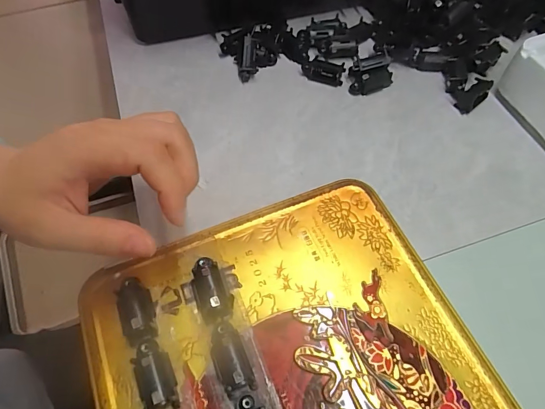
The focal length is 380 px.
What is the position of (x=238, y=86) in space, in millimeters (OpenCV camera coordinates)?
(-29, -101, 324)

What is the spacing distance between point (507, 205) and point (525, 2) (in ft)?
0.687

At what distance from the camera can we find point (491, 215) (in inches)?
10.20

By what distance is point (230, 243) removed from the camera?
0.761ft

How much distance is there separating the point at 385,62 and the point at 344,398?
0.827ft

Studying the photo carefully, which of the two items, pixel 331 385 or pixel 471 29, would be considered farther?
pixel 471 29

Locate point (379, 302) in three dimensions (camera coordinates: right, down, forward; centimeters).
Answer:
(6.0, 5.6, 21.4)

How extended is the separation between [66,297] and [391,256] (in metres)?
0.746

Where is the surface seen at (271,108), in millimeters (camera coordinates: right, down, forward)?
(-1, -79, 310)

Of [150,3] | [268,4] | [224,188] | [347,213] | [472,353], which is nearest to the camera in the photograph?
[472,353]

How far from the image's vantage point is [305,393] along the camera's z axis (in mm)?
190

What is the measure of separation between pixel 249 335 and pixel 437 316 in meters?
0.106

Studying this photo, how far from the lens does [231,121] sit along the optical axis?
306mm

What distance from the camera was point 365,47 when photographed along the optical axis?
1.159 ft

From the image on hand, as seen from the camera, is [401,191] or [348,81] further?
[348,81]

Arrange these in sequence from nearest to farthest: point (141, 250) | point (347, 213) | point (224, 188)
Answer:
point (141, 250) < point (347, 213) < point (224, 188)

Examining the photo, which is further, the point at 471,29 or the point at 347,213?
the point at 471,29

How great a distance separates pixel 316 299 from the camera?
0.709 feet

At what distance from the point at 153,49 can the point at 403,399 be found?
33.7cm

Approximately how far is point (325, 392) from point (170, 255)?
11.5 cm

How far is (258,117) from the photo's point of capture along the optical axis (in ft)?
1.003

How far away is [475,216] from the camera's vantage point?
0.854 feet

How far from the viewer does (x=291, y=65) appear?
0.335m
